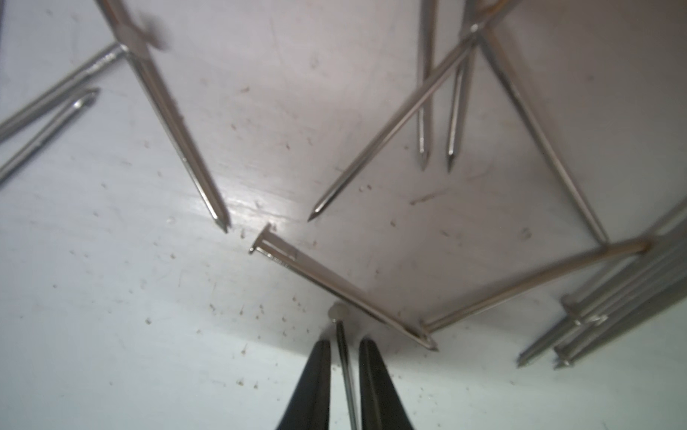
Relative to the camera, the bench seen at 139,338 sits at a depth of 94 mm.
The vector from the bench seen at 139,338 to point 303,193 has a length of 84 mm.
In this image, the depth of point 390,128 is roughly 63 mm.
